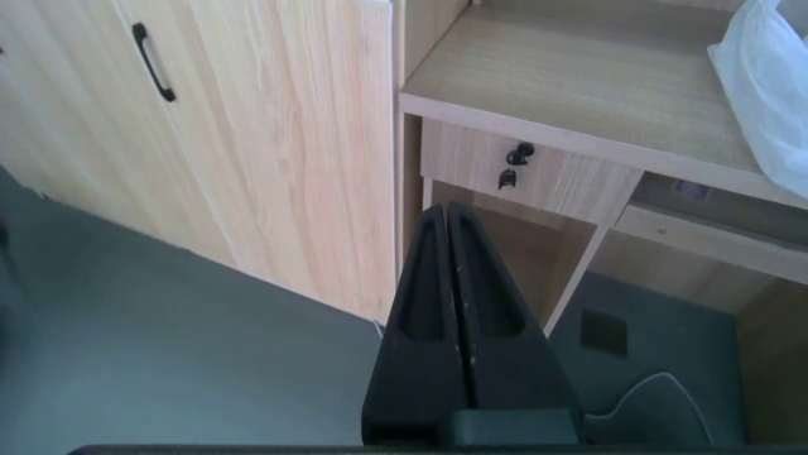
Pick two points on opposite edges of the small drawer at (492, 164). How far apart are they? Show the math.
True span ≈ 26.8 cm
Opposite edges: (422, 147), (619, 197)
Span in the image = √((619 - 422)² + (197 - 147)²) = 203 px
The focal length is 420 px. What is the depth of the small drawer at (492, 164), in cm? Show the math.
Distance = focal length × true span / span in the image = 420 × 26.8 / 203 = 55.4 cm
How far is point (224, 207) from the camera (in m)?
0.872
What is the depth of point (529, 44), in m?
0.619
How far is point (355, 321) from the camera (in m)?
1.081
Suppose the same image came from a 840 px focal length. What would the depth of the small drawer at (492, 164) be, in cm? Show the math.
Distance = focal length × true span / span in the image = 840 × 26.8 / 203 = 110.9 cm
